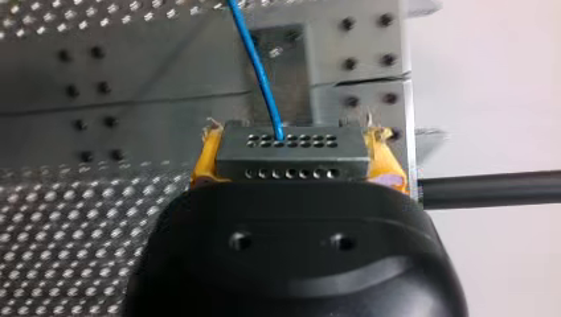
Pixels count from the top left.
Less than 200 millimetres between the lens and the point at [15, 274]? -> no
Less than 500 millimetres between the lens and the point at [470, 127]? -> yes
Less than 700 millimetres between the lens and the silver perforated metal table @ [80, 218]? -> yes
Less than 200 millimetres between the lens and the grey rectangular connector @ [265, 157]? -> yes
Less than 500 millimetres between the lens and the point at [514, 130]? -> yes
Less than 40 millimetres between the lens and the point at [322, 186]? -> no
